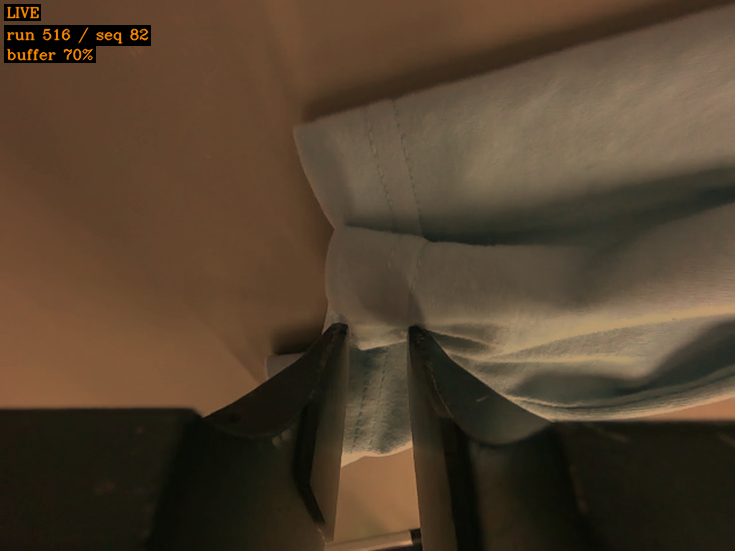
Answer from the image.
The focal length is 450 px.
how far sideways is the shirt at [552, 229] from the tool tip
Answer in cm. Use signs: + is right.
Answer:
4.5
